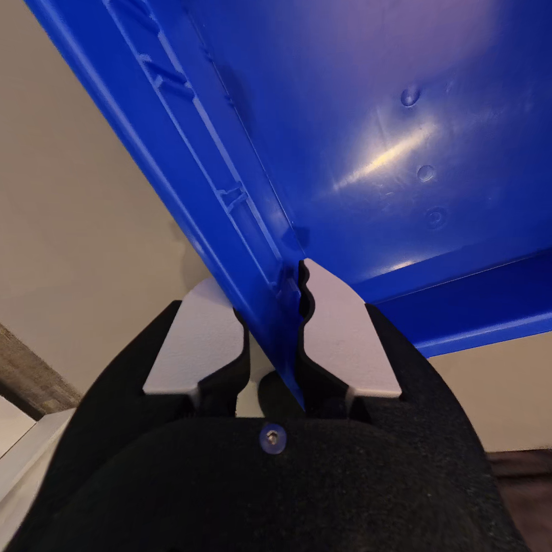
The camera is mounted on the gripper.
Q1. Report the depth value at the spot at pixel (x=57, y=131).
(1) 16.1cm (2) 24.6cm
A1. 1

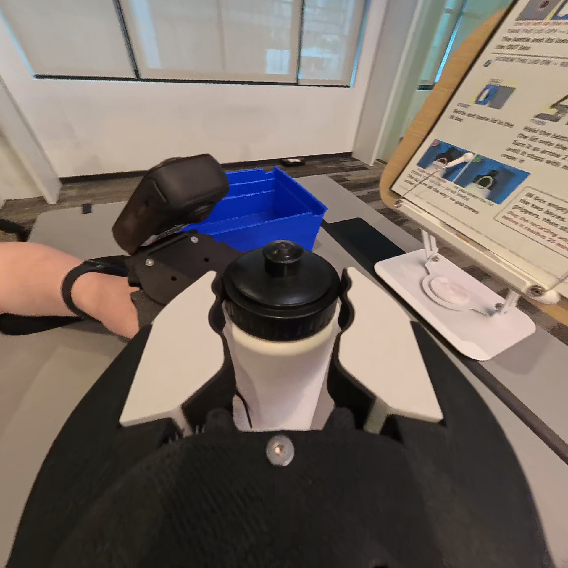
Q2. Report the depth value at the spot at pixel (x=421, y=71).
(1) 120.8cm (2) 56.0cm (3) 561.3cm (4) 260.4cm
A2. 4

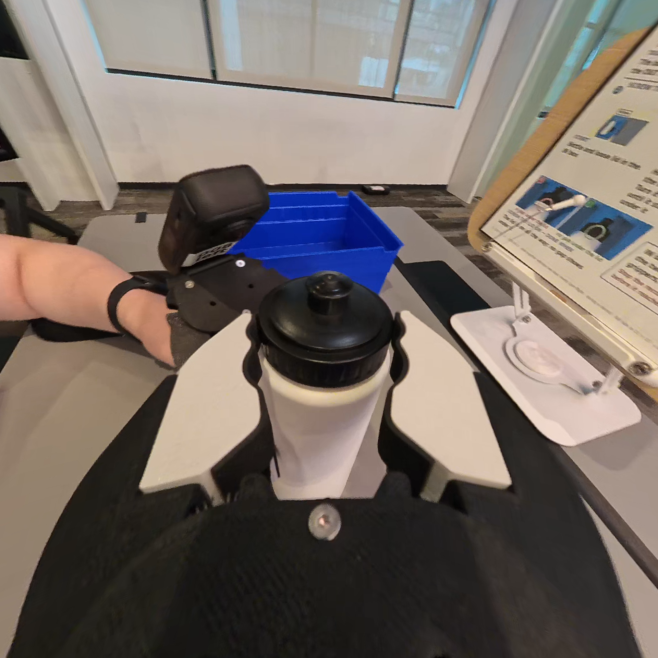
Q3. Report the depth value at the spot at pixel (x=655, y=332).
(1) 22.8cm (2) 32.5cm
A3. 1

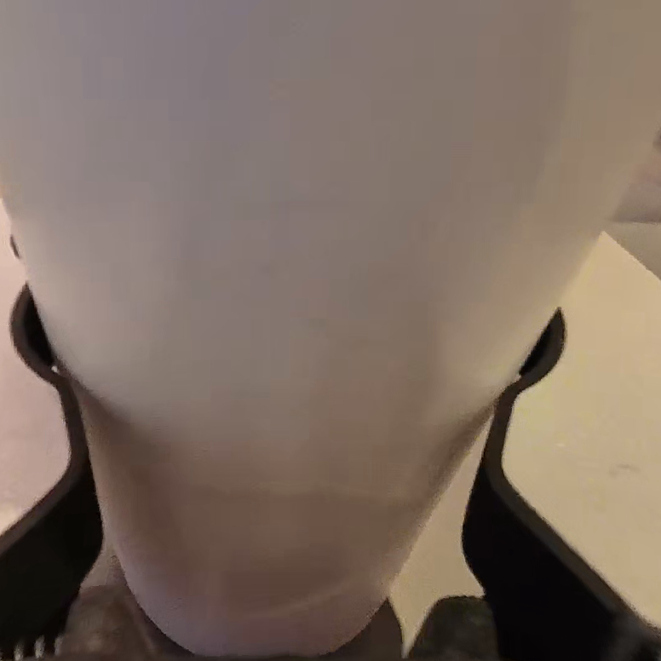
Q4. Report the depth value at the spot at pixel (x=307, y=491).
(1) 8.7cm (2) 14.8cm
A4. 1

